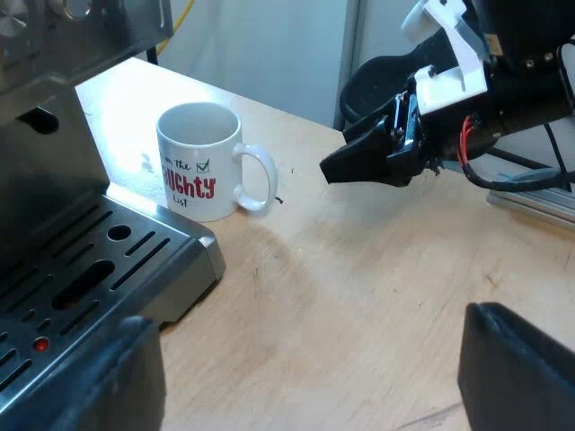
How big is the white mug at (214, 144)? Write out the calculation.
True size ≈ 11.6 cm
Endpoints: (207, 102), (226, 216)
Size in the image = sqrt((226 - 207)^2 + (216 - 102)^2) = 116 px
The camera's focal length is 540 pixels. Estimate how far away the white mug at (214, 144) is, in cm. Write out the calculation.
Distance from the camera = focal length * true size / size in the image = 540 * 11.6 / 116 = 54.0 cm
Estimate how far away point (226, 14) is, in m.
1.414
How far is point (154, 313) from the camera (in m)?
0.418
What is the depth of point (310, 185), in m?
0.612
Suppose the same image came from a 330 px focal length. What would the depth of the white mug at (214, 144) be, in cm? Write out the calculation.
Distance from the camera = focal length * true size / size in the image = 330 * 11.6 / 116 = 33.0 cm
